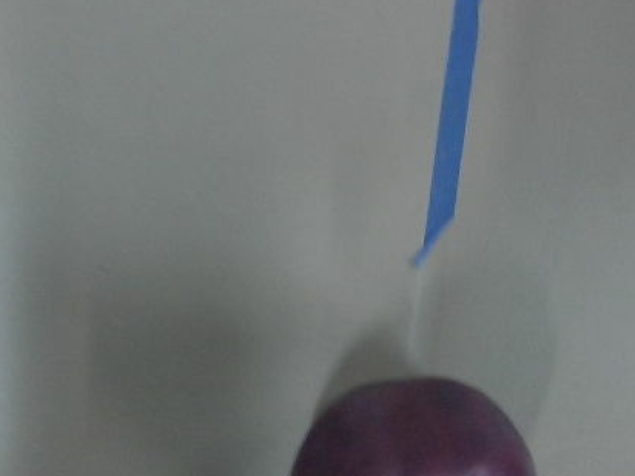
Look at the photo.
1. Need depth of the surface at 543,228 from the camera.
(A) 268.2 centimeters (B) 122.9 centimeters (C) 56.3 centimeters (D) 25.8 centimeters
D
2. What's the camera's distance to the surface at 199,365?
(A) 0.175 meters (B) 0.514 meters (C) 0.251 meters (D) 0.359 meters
C
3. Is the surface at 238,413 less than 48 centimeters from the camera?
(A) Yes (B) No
A
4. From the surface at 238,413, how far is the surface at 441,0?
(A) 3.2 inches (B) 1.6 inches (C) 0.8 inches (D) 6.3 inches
D
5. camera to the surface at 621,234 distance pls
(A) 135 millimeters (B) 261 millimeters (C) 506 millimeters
B
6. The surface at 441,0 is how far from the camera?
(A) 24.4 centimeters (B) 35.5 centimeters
A
